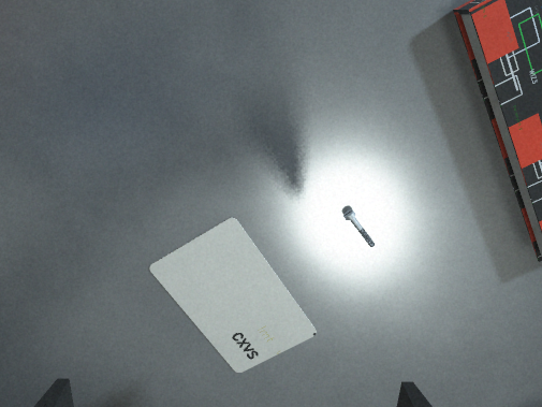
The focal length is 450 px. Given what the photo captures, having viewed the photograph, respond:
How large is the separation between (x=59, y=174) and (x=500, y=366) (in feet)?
0.869

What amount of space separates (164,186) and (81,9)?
3.30 inches

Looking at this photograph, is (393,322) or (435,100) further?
(393,322)

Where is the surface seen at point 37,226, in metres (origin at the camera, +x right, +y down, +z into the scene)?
(-0.117, 0.011, 0.218)

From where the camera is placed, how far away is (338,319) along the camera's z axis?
0.819 ft

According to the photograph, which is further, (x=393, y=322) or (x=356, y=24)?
(x=393, y=322)

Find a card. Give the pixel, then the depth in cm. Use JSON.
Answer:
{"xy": [233, 295], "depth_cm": 23.9}

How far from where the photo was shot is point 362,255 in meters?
0.234

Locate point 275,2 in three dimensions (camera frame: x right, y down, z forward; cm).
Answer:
(0.2, -8.3, 18.5)

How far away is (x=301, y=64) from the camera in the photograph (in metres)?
0.195

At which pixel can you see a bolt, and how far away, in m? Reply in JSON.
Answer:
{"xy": [352, 218], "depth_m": 0.219}

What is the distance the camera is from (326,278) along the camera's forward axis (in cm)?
23.9

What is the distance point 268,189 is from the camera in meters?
0.217

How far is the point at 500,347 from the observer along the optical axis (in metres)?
0.263

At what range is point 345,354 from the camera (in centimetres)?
26.0

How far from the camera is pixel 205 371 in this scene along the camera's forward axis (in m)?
0.259

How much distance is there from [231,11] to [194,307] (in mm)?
149

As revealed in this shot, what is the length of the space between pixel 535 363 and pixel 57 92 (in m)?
0.295
